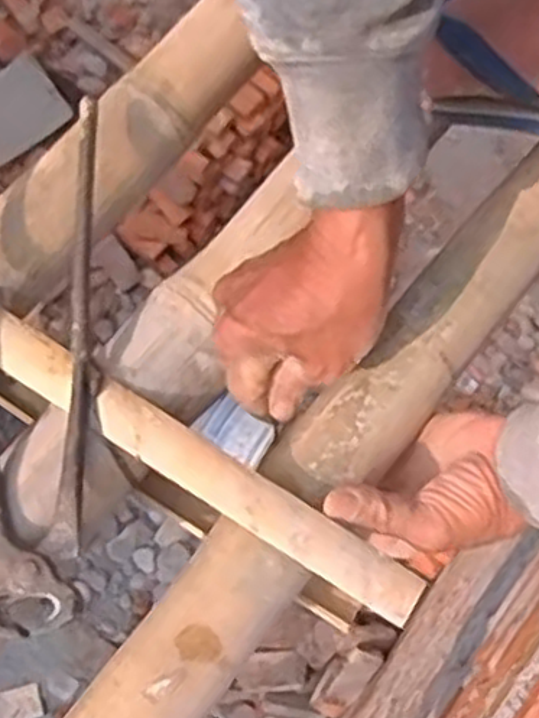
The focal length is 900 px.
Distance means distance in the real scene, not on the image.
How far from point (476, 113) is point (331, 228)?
19.6cm

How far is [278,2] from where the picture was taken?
0.402 metres

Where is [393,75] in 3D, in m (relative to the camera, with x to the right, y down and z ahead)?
(0.055, -0.122, 0.412)

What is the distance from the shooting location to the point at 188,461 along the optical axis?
1.549 ft

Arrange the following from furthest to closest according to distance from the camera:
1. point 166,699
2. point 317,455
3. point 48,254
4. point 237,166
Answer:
1. point 237,166
2. point 48,254
3. point 317,455
4. point 166,699

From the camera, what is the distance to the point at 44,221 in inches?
22.10

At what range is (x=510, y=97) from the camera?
1.901ft

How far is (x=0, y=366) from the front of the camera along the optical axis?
50.7cm

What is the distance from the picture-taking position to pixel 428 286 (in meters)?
0.560

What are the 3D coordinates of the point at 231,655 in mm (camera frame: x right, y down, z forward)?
(-20, 157, 463)

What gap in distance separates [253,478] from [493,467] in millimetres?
133

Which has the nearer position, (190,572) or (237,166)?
(190,572)

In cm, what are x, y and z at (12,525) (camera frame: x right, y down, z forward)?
(-13.3, 8.7, 46.7)

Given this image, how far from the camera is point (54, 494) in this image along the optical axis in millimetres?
483

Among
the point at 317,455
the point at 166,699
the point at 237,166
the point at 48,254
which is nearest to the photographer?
the point at 166,699

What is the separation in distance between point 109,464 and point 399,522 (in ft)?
0.525

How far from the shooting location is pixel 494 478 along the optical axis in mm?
485

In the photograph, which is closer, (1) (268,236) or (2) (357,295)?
(2) (357,295)

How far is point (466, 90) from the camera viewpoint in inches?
22.70

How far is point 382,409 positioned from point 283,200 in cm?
14.2

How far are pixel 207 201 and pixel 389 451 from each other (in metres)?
0.570

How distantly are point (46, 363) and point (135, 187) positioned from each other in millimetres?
143

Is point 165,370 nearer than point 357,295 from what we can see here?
No
